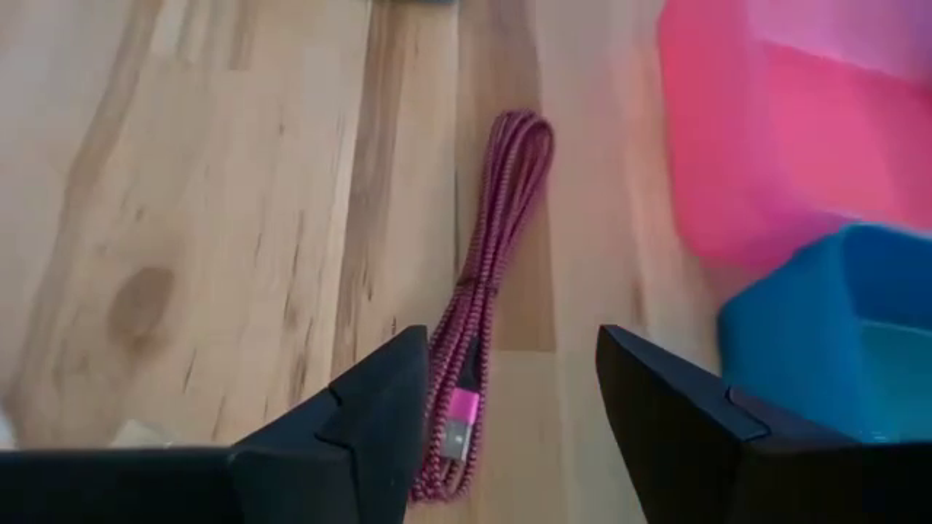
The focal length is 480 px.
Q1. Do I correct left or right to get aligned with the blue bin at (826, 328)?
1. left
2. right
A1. 2.

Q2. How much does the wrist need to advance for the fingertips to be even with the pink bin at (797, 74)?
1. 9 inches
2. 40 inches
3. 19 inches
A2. 1.

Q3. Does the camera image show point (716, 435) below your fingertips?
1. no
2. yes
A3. 2.

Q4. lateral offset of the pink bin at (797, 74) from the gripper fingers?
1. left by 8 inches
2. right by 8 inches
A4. 2.

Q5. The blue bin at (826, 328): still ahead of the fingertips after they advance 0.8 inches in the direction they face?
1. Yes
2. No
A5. 1.

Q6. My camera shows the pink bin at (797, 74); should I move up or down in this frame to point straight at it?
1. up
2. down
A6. 1.

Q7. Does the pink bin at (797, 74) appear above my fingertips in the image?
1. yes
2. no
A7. 1.

